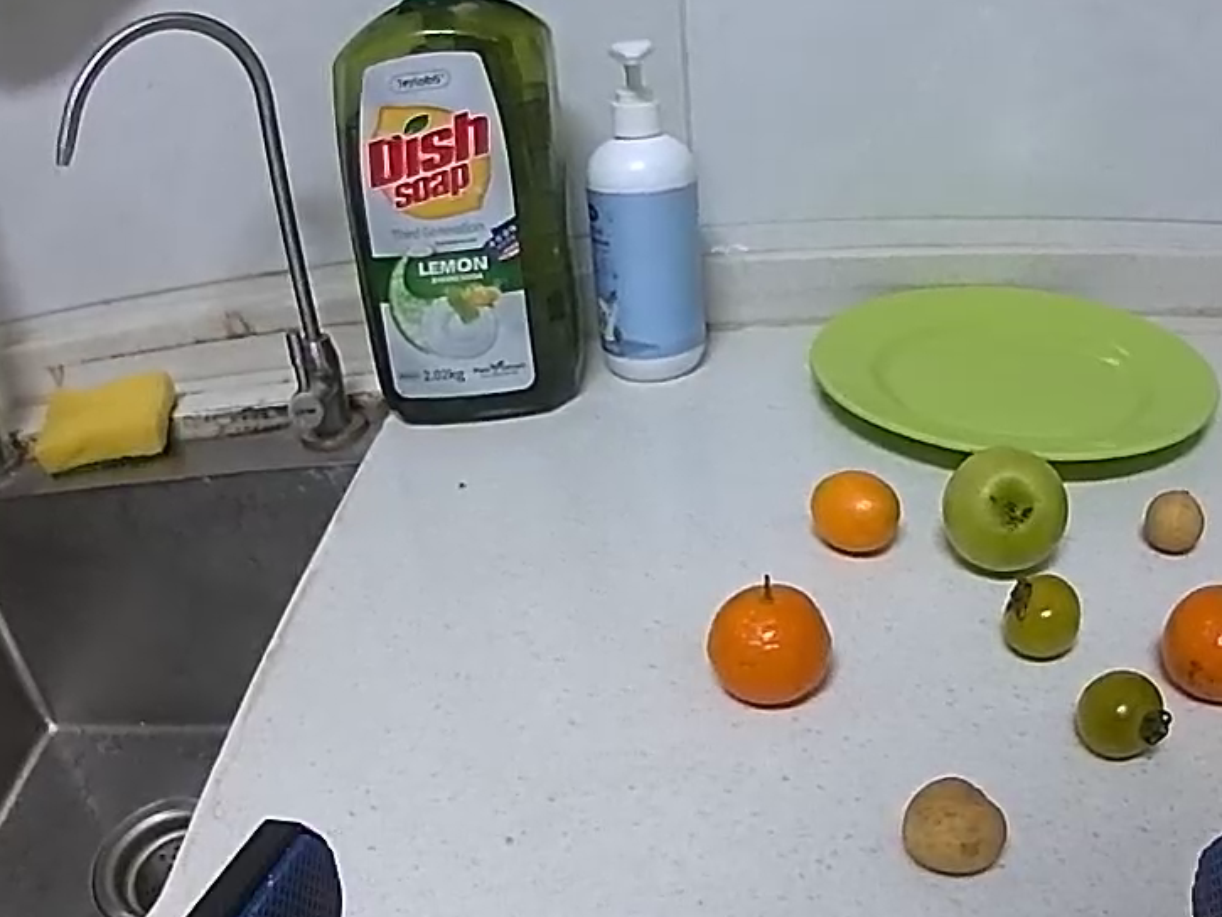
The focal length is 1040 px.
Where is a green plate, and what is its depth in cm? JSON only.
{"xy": [951, 370], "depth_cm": 57.3}
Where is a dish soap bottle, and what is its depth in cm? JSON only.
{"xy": [445, 88], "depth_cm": 44.4}
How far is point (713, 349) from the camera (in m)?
0.618
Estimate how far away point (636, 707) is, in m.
0.353
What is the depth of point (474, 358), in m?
0.521
